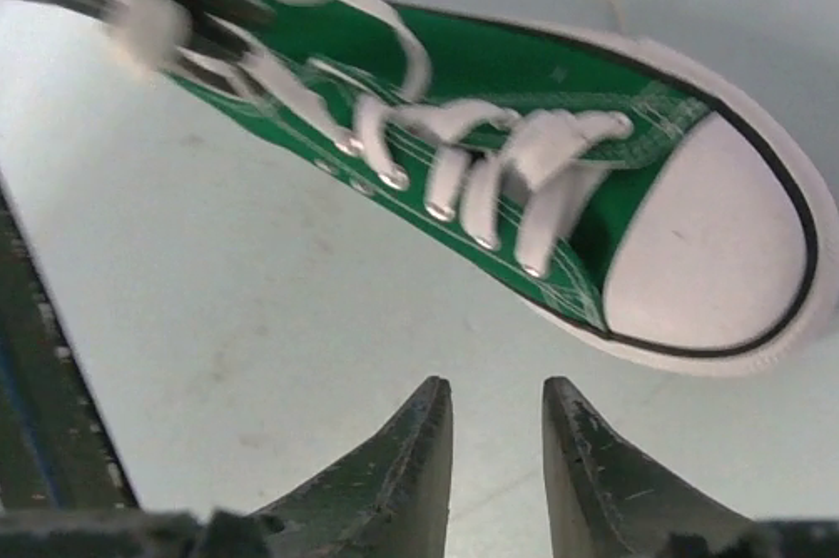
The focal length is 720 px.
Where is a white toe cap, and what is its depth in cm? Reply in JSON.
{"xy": [711, 258], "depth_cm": 20.2}
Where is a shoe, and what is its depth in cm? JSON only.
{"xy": [572, 154], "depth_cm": 20.9}
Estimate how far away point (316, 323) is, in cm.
32.7
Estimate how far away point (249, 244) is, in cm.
34.1
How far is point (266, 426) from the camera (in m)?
0.349
